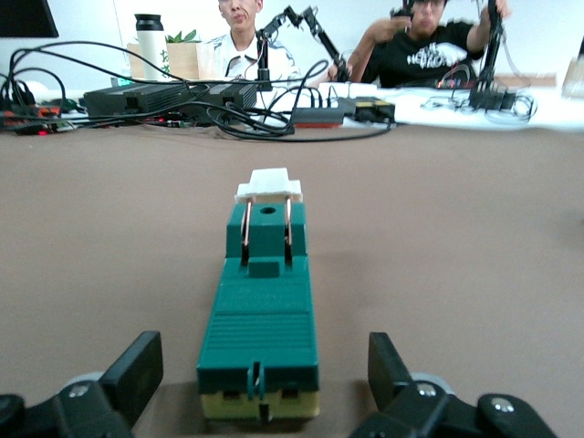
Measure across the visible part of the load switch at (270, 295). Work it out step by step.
Actual size ≈ 4.2 cm
Edges: (214, 299), (312, 293)
Apparent size = √((312 - 214)² + (299 - 293)²) = 98 px
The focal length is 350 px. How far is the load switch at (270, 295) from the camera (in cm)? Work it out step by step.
Distance from the camera = focal length · actual size / apparent size = 350 · 4.2 / 98 = 15.0 cm
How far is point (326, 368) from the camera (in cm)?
15.5
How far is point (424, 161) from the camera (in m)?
0.42
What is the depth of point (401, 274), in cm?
21.8
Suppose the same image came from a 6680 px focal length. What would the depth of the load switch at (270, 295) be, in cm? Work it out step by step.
Distance from the camera = focal length · actual size / apparent size = 6680 · 4.2 / 98 = 286.3 cm
